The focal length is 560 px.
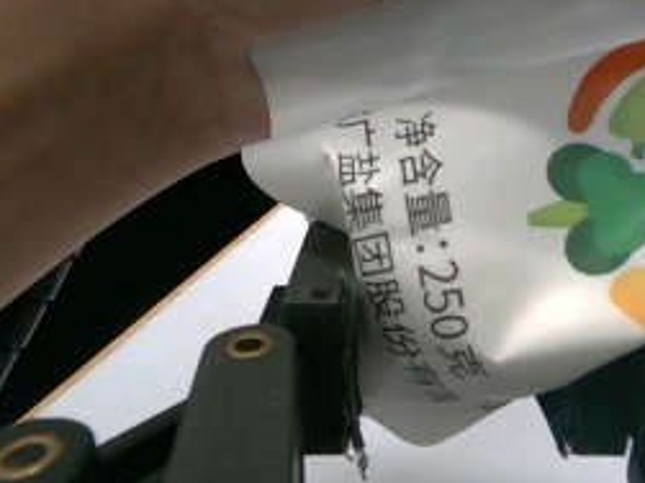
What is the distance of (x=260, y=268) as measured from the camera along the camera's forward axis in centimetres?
45.8

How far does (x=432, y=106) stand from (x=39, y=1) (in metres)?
0.098

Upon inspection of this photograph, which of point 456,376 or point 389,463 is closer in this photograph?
point 456,376

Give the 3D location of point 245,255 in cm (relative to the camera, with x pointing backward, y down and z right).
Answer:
(-48.8, 1.2, -6.4)

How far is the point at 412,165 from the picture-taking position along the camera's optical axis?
0.081m

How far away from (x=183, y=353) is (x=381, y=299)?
331mm

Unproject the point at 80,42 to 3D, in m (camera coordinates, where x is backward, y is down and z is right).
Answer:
(-0.133, -0.046, -0.055)

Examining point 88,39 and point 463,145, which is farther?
point 88,39

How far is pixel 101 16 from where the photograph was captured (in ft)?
0.435

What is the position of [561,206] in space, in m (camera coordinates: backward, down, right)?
(-0.073, -0.005, 0.033)

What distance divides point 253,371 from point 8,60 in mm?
103

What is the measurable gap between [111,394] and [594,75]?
1.214 ft

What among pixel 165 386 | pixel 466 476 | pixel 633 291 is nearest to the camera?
pixel 633 291

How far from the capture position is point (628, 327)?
0.067 m

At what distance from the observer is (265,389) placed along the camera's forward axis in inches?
2.55

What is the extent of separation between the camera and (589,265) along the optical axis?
0.070 metres

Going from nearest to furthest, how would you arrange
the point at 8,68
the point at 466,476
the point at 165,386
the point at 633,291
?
1. the point at 633,291
2. the point at 8,68
3. the point at 466,476
4. the point at 165,386

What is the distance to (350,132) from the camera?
8.6cm

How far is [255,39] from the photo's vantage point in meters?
0.140

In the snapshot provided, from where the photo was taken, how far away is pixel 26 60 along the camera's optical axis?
13.1 centimetres

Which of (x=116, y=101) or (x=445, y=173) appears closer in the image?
(x=445, y=173)
